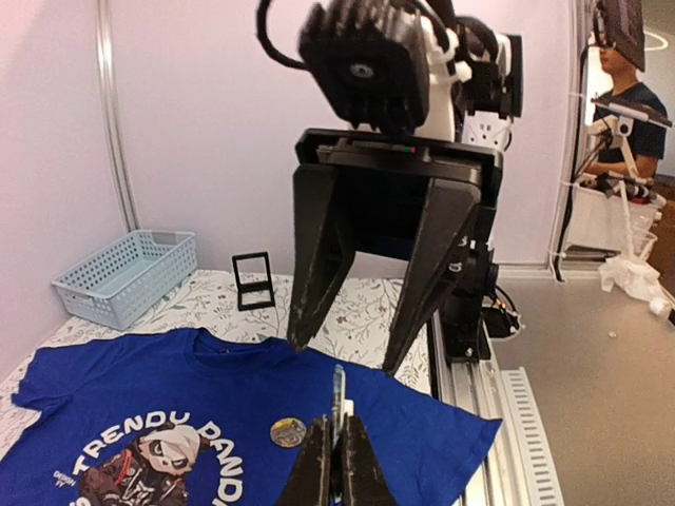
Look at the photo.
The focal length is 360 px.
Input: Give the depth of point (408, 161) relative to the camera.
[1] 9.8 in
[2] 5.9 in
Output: [2]
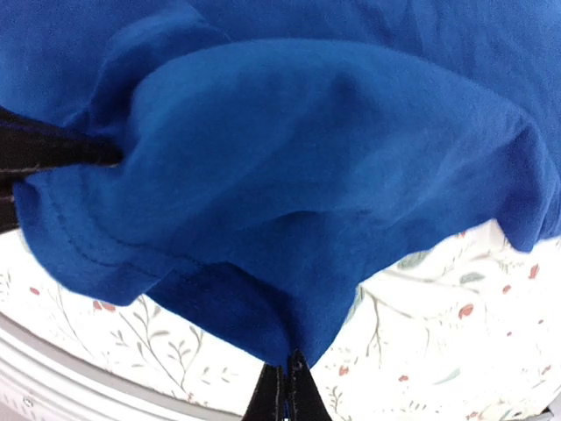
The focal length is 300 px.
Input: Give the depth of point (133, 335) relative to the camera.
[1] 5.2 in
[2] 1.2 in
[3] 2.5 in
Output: [1]
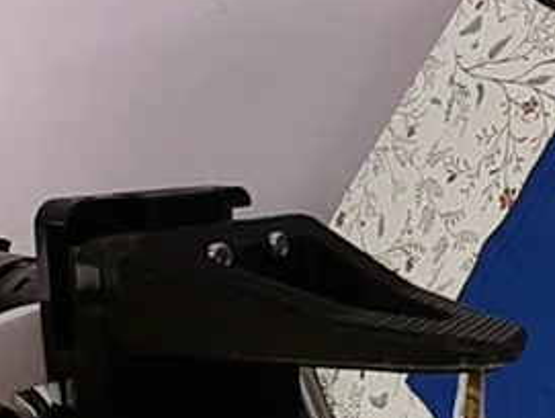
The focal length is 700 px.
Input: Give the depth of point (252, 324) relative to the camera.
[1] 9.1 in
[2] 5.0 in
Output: [2]
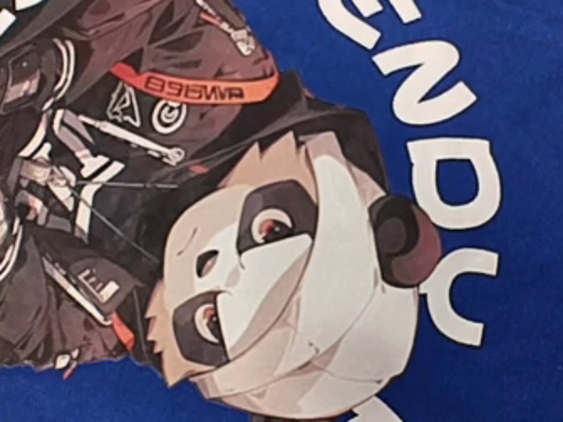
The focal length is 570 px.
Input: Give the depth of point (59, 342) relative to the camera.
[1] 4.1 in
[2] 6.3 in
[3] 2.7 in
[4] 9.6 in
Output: [2]
